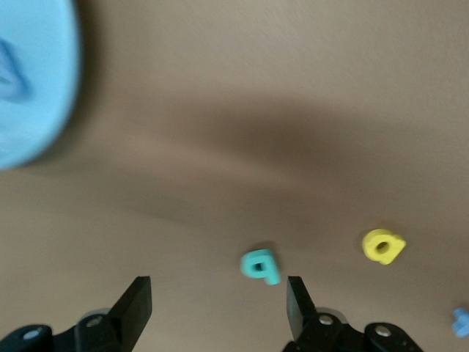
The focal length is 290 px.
wrist-cam gripper alignment to the blue plate at (39, 37): 114 millimeters left, then 150 millimeters up
TCP to the blue plate at (39, 37) along tool axis: 27 millimeters
